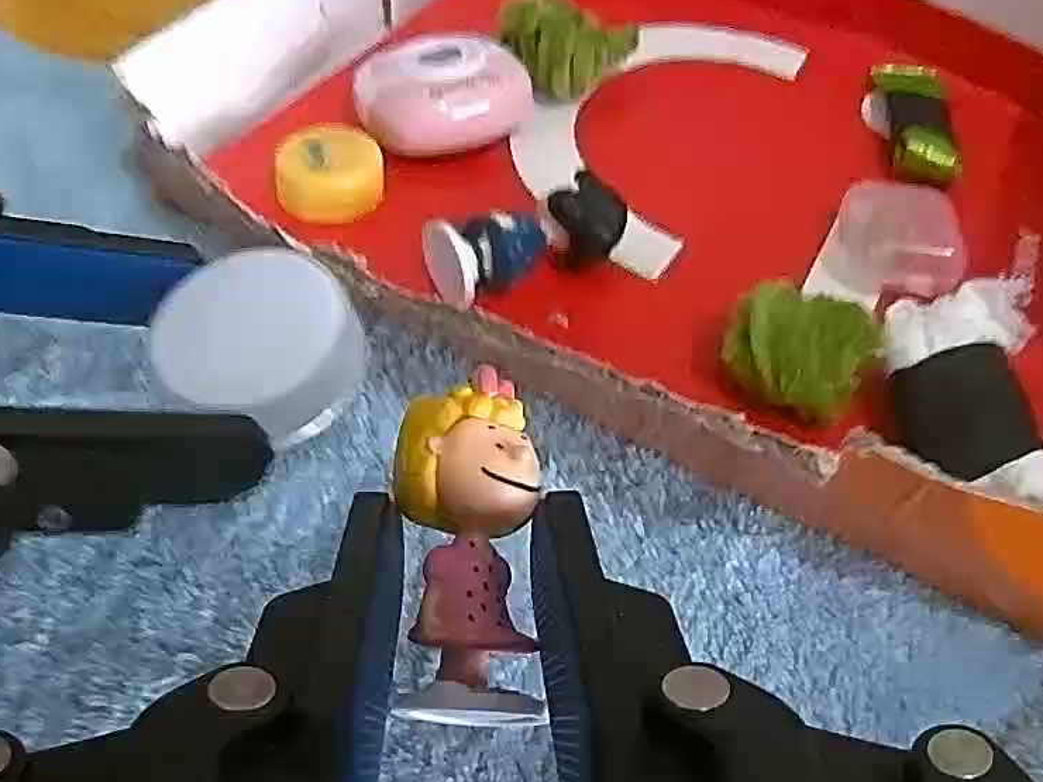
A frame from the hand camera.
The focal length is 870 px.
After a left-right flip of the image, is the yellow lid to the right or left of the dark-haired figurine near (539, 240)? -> Right
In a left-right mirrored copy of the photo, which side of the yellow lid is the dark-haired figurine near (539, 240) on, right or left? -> Left
